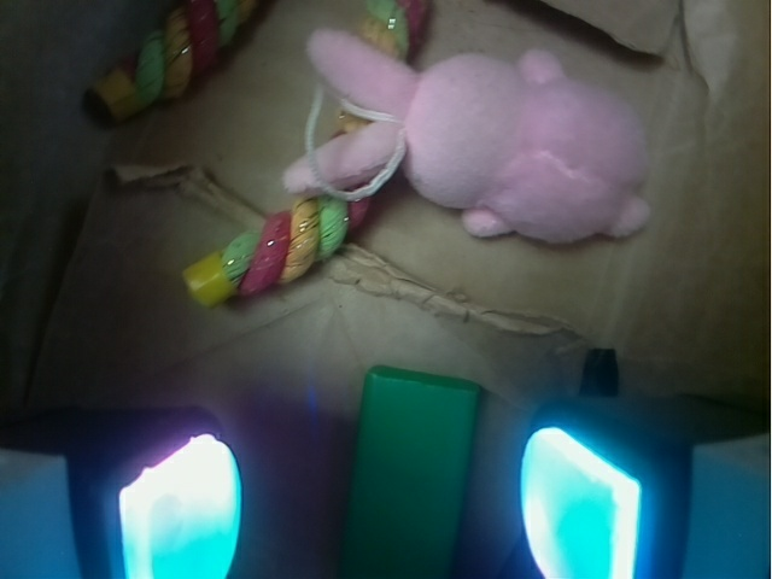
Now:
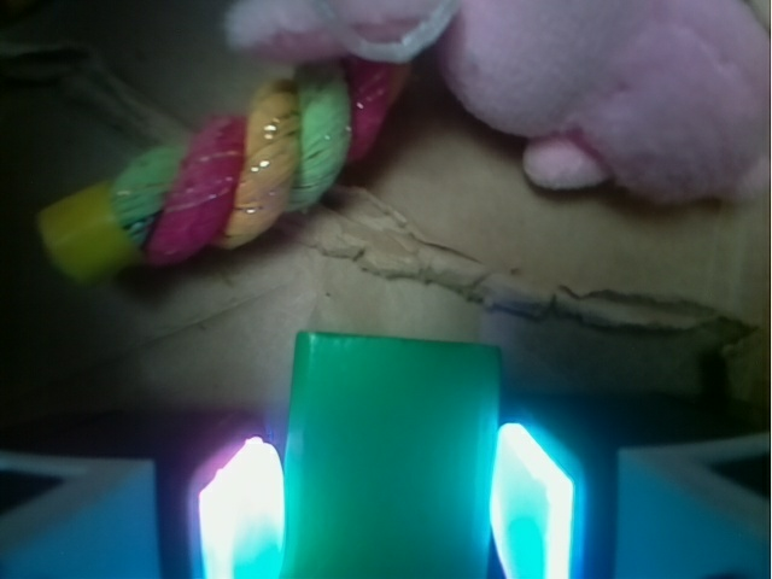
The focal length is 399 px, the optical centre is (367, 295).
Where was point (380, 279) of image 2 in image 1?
[371, 296]
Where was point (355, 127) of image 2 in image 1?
[350, 216]
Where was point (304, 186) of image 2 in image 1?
[323, 250]
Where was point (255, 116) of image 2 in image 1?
[295, 217]
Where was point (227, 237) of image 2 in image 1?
[282, 279]
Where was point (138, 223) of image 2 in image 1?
[237, 277]
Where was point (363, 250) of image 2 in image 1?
[359, 279]
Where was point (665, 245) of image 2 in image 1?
[566, 267]
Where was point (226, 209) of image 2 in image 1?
[281, 266]
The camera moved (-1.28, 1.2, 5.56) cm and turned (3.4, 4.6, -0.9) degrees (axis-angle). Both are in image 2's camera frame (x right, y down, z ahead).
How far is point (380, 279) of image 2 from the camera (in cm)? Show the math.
Match in image 1: (371, 296)
Lens distortion: small
Without the rotation = (371, 296) rotated by (-3.4, -4.6, 0.9) degrees = (339, 320)
Parallax in x = 339 - 380 = -41 px
Pixels from centre = 339 - 367 = -28 px
Depth = (focal length * move right - pixels from centre * move ahead) / parallax = (399 * (-1.28) - (-28) * 5.56) / (-41) = (-510.72 - (-155.68)) / (-41) = -355.04 / (-41) = 8.7 cm
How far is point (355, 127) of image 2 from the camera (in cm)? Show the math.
Match in image 1: (350, 216)
Lens distortion: small
Without the rotation = (350, 216) rotated by (-3.4, -4.6, 0.9) degrees = (319, 239)
Parallax in y = 239 - 127 = 112 px
Pixels from centre = 239 - 295 = -56 px
Depth = (focal length * move down - pixels from centre * move ahead) / parallax = (399 * 1.2 - (-56) * 5.56) / 112 = (478.8 - (-311.36)) / 112 = 790.16 / 112 = 7.1 cm
